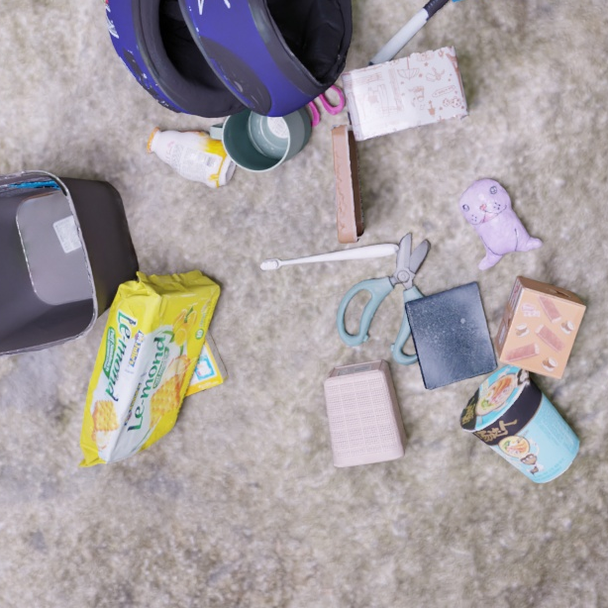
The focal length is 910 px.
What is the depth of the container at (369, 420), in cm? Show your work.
Edge pixels: (358, 363), (372, 463)
Actual span ≈ 12.9 cm
Span in pixels = √((372 − 358)² + (463 − 363)²) = 101 px
Depth = focal length × actual span ÷ span in pixels = 910 × 12.9 ÷ 101 = 116.2 cm
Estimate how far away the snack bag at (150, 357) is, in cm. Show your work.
Edge pixels: (172, 274), (115, 462)
Actual span ≈ 24.0 cm
Span in pixels = √((172 − 115)² + (462 − 274)²) = 196 px
Depth = focal length × actual span ÷ span in pixels = 910 × 24.0 ÷ 196 = 111.4 cm
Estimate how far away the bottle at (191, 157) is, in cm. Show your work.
Edge pixels: (151, 132), (233, 173)
Actual span ≈ 11.5 cm
Span in pixels = √((233 − 151)² + (173 − 132)²) = 92 px
Depth = focal length × actual span ÷ span in pixels = 910 × 11.5 ÷ 92 = 113.8 cm
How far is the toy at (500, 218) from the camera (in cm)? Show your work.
Edge pixels: (478, 179), (509, 252)
Actual span ≈ 9.8 cm
Span in pixels = √((509 − 478)² + (252 − 179)²) = 79 px
Depth = focal length × actual span ÷ span in pixels = 910 × 9.8 ÷ 79 = 112.9 cm
